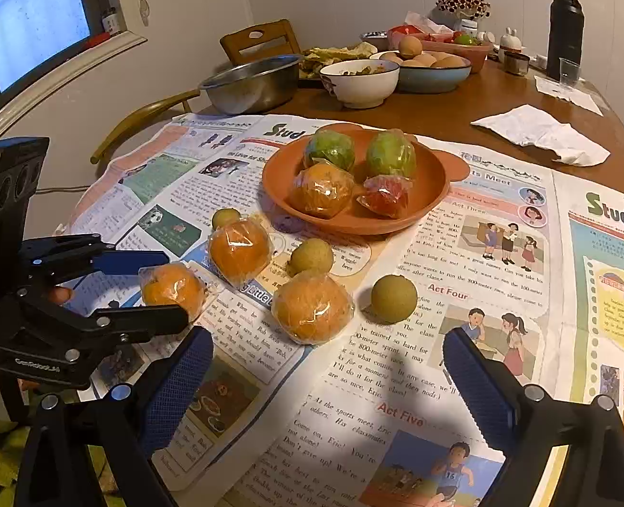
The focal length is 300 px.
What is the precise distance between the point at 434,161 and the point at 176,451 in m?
0.270

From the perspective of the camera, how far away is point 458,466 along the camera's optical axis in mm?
96

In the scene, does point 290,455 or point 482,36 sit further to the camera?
point 482,36

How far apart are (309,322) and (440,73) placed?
415mm

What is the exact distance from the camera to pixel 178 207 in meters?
0.281

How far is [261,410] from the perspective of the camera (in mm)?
135

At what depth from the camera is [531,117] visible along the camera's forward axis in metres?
0.307

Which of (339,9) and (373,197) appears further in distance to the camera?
(339,9)

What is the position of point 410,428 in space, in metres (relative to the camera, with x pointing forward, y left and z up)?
(0.116, -0.045, -0.083)

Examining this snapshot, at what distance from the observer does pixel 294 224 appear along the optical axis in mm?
226

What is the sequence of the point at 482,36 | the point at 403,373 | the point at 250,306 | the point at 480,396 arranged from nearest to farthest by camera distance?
the point at 480,396 → the point at 403,373 → the point at 250,306 → the point at 482,36

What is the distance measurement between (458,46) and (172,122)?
0.583 m

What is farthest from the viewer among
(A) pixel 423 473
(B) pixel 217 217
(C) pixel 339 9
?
(C) pixel 339 9

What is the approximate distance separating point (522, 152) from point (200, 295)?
34.1 centimetres

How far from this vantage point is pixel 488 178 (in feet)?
0.746

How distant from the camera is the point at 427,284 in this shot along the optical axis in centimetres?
16.9

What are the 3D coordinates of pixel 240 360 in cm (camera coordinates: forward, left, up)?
(15.6, 4.1, -6.1)

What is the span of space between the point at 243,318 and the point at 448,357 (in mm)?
122

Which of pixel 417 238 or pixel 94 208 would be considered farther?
pixel 94 208

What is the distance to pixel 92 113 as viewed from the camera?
2.405ft

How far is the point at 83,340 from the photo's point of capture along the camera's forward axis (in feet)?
0.322

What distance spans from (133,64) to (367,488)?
126.8cm

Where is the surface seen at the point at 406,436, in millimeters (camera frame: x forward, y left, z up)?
(113, -43, -86)
